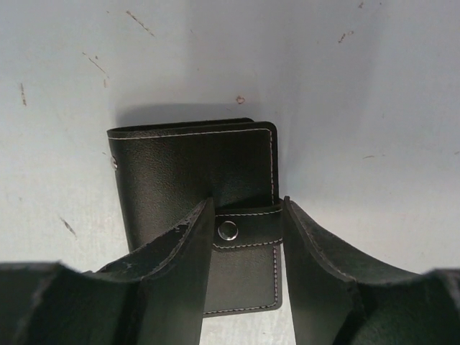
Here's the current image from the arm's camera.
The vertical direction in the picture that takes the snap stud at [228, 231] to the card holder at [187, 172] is up.
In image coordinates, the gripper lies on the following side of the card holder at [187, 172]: right.
